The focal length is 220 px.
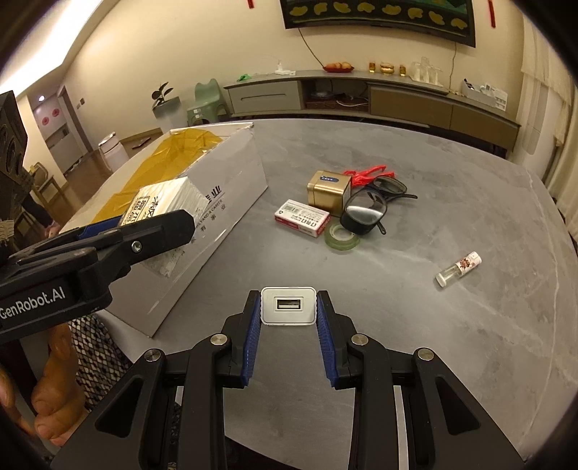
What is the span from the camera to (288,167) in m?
0.41

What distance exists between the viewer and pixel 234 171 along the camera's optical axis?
0.942ft

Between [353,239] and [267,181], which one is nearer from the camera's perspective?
[353,239]

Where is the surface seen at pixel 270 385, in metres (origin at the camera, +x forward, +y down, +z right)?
(0.180, 0.141, -0.016)

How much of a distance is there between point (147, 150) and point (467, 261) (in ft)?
1.82

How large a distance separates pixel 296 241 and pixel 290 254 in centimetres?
2.1

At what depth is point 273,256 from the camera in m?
0.28

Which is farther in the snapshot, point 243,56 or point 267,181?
point 243,56

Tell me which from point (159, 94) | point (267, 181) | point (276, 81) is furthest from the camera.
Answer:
point (159, 94)

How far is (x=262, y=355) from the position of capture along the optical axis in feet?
0.66

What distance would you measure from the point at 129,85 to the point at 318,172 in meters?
3.40

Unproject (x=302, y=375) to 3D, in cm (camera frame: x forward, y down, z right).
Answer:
(18.3, 13.0, 1.5)

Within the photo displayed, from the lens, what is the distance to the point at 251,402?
0.17 meters

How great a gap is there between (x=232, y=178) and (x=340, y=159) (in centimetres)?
22.8

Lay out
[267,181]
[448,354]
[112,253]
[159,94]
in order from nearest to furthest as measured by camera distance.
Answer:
[112,253] → [448,354] → [267,181] → [159,94]

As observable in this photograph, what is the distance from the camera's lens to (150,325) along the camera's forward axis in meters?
0.22

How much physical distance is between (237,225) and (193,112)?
6.348ft

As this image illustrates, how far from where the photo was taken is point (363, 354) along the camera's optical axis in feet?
0.22

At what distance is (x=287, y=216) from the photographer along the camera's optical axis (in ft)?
0.99

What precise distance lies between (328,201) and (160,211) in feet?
0.74

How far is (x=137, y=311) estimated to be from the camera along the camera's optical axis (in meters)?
0.20

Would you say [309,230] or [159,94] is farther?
[159,94]

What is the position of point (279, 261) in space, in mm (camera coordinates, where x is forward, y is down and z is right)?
(274, 28, -9)
